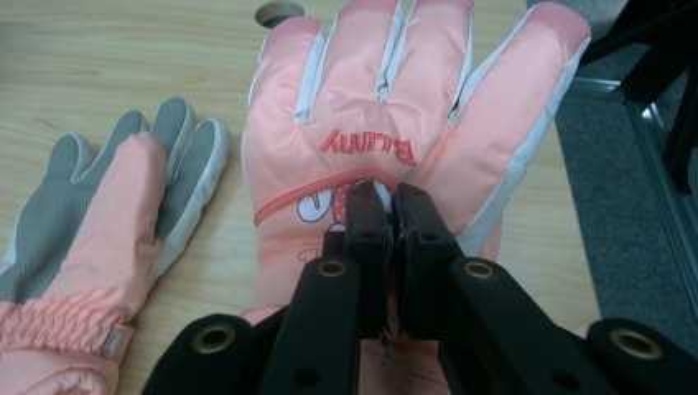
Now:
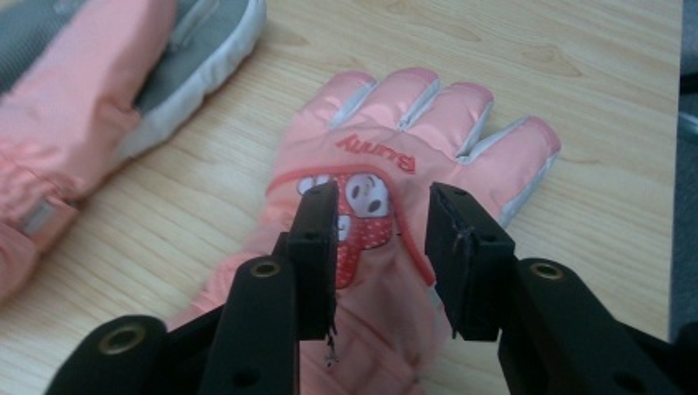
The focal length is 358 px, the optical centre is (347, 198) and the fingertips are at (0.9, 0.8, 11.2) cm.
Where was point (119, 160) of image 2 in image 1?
[154, 280]
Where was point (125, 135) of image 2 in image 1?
[155, 260]
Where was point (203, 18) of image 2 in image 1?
[184, 153]
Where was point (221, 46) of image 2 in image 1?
[205, 170]
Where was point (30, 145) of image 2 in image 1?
[96, 291]
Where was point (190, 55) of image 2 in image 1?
[182, 183]
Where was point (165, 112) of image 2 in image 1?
[177, 232]
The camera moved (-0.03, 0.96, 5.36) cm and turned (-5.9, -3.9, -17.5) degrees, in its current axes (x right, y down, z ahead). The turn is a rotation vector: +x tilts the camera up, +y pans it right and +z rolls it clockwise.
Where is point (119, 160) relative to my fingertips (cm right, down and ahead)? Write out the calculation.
Match in image 1: (154, 280)
Lens distortion: small
Corrected for the turn = (154, 280) rotated by (5.9, 3.9, 17.5) degrees = (176, 185)
Disparity in x = 176 - 119 = 57 px
Pixels from centre = 176 - 347 = -171 px
Depth = (focal length × move right - pixels from centre × move ahead) / disparity = (358 × (-0.03) - (-171) × 5.36) / 57 = (-10.74 - (-916.56)) / 57 = 905.82 / 57 = 15.9 cm
Right of the camera = (x - centre x) × depth / focal length = (119 - 347) × 15.9 / 358 = -10.1 cm
Down from the camera = (y - centre y) × depth / focal length = (160 - 198) × 15.9 / 358 = -1.7 cm
From the fingertips = (right, down, depth) - fingertips = (-10.1, -1.7, 15.9) - (0.9, 0.8, 11.2) = (-11.0, -2.5, 4.7) cm
Would closing now pinch that exact spot? no
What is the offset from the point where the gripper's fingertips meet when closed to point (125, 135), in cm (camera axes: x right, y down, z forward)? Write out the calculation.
Match in image 1: (155, 260)
Lens distortion: small
Corrected for the turn = (155, 260) rotated by (5.9, 3.9, 17.5) degrees = (182, 167)
Disparity in x = 182 - 125 = 57 px
Pixels from centre = 182 - 347 = -165 px
Depth = (focal length × move right - pixels from centre × move ahead) / disparity = (358 × (-0.03) - (-165) × 5.36) / 57 = (-10.74 - (-884.4)) / 57 = 873.66 / 57 = 15.3 cm
Right of the camera = (x - centre x) × depth / focal length = (125 - 347) × 15.3 / 358 = -9.5 cm
Down from the camera = (y - centre y) × depth / focal length = (135 - 198) × 15.3 / 358 = -2.7 cm
From the fingertips = (right, down, depth) - fingertips = (-9.5, -2.7, 15.3) - (0.9, 0.8, 11.2) = (-10.4, -3.5, 4.1) cm
Would closing now pinch that exact spot? no
